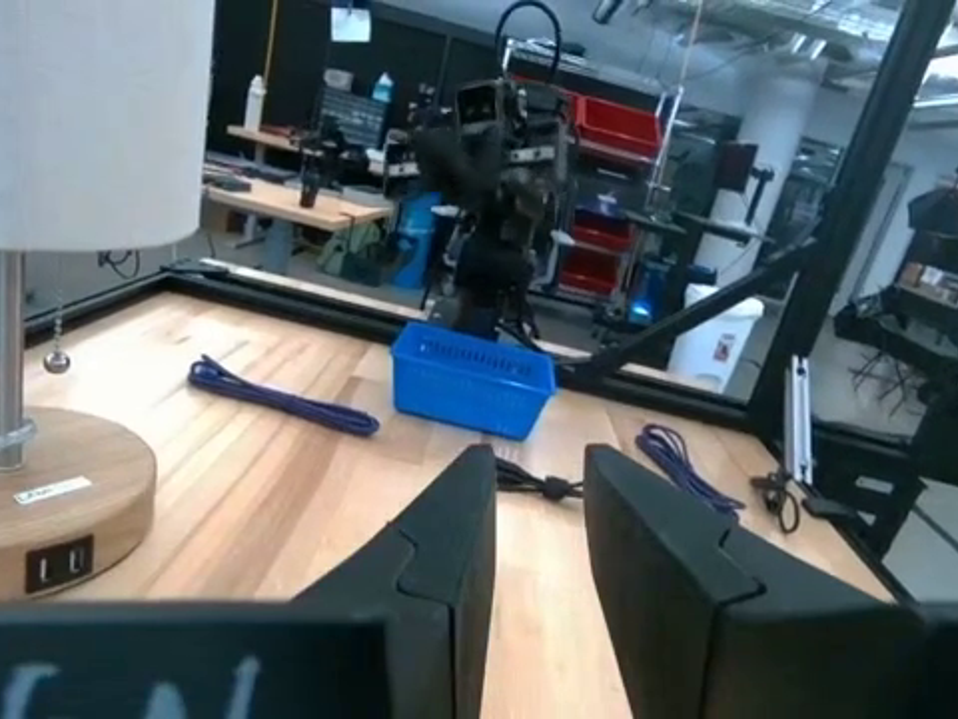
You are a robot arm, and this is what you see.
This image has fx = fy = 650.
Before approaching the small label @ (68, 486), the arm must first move 0.225 m to the left and 0.116 m down.
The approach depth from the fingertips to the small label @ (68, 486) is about 0.192 m.
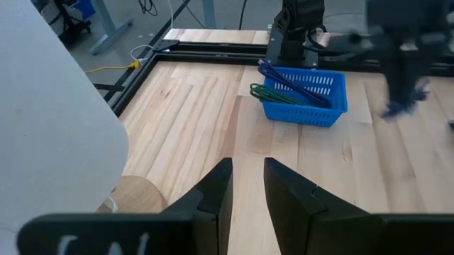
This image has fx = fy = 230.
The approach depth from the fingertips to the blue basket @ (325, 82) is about 0.385 m.
